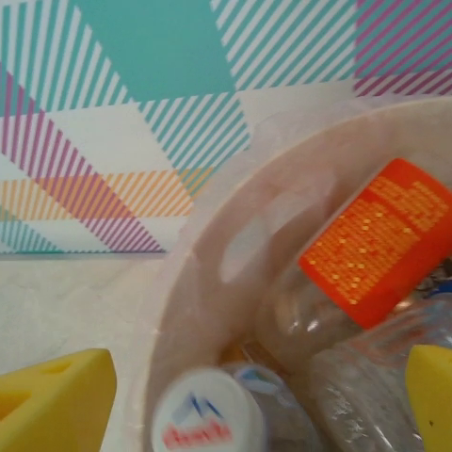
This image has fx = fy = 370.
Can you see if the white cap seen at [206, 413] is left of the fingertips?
yes
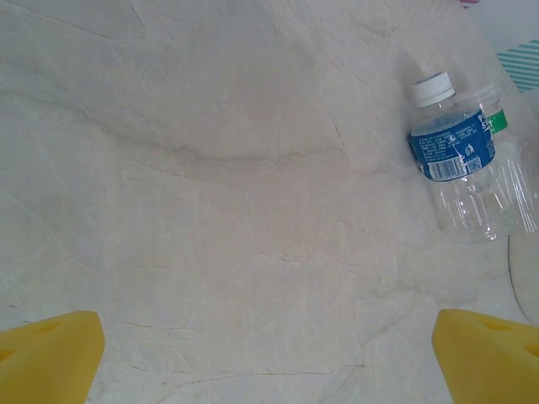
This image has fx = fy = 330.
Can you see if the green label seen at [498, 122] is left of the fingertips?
no
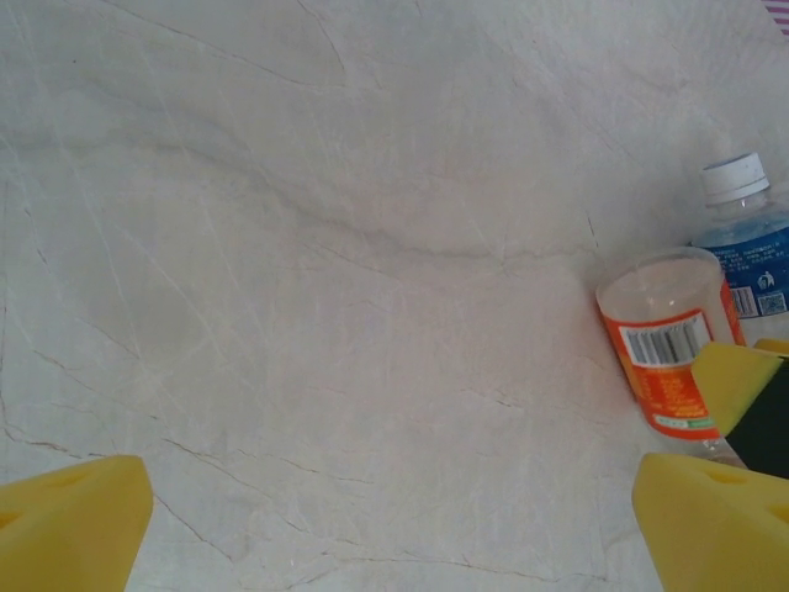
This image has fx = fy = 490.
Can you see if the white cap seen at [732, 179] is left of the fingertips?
no
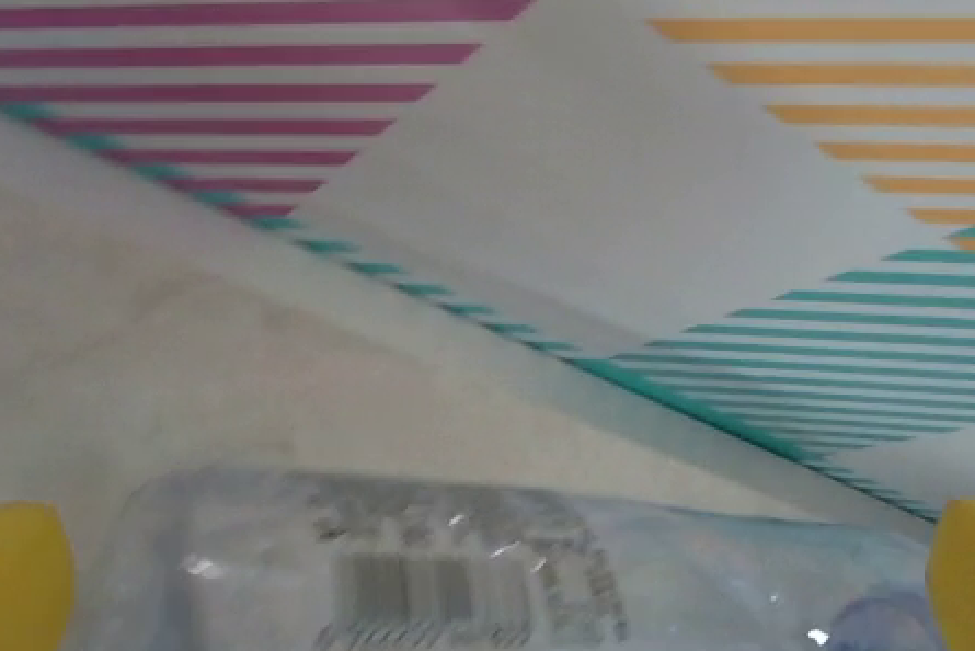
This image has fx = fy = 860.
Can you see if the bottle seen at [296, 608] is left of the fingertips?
yes
